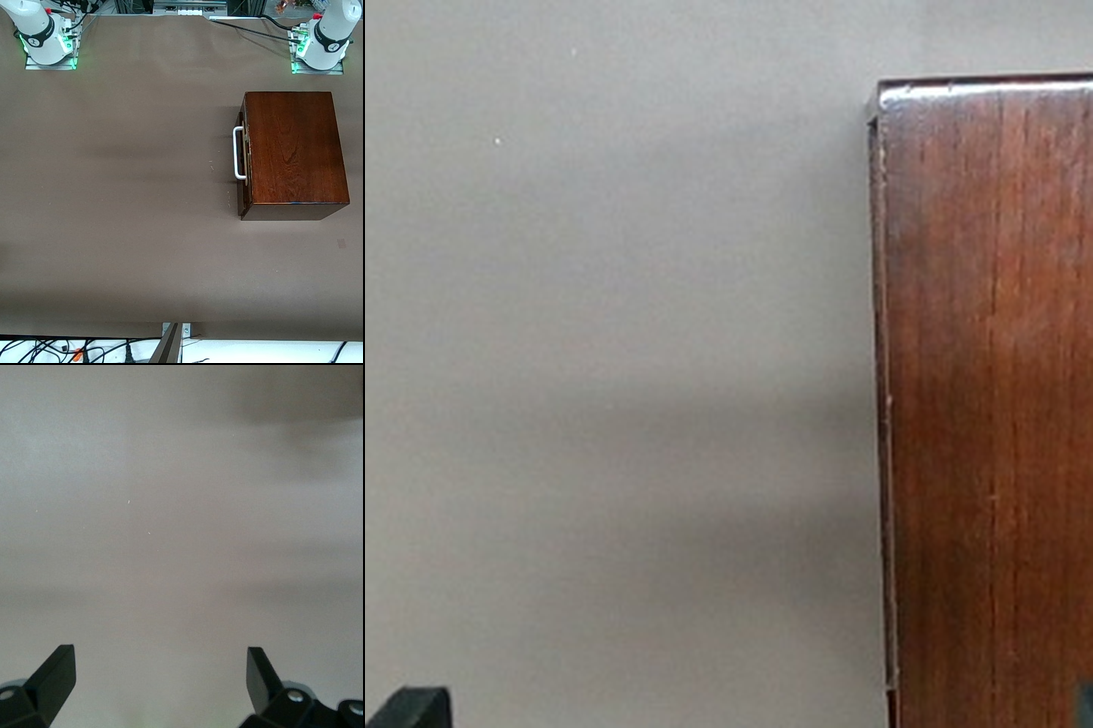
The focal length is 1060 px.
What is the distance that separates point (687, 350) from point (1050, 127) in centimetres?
28.6

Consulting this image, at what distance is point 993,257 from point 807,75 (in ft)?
0.764

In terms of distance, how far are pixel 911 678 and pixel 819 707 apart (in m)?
0.248

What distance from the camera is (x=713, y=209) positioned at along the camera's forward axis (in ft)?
1.895

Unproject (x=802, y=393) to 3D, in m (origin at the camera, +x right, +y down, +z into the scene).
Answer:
(0.042, 0.016, 0.594)

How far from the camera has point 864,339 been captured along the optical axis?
0.584m

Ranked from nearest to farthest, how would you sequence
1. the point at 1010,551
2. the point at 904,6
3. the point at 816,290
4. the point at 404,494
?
the point at 1010,551 < the point at 904,6 < the point at 816,290 < the point at 404,494

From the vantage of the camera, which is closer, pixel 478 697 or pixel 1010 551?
pixel 1010 551

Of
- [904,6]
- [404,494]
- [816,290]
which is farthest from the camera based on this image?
[404,494]

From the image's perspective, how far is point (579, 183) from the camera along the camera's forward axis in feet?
1.908

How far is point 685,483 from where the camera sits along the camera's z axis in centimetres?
61.1

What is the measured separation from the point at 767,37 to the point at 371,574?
1.251 feet

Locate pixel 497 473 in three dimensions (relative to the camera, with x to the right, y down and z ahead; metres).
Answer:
(-0.130, 0.061, 0.620)

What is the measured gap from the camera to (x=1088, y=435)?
0.373m

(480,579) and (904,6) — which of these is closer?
(904,6)

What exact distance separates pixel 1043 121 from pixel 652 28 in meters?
0.273

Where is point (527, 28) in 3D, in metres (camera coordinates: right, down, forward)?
(-0.107, -0.179, 0.567)

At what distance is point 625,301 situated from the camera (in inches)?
23.33

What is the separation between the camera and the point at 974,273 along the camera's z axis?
365 mm

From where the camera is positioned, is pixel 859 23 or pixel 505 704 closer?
pixel 859 23

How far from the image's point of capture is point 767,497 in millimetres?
608

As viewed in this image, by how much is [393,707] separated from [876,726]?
525 millimetres

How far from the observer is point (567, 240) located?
1.932 feet
